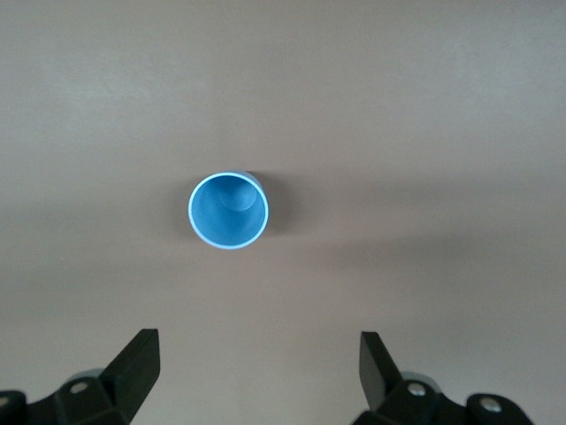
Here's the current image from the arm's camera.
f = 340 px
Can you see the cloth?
no
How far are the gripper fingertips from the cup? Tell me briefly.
29.0 cm, roughly.
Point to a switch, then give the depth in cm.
I can't find the switch in this picture.
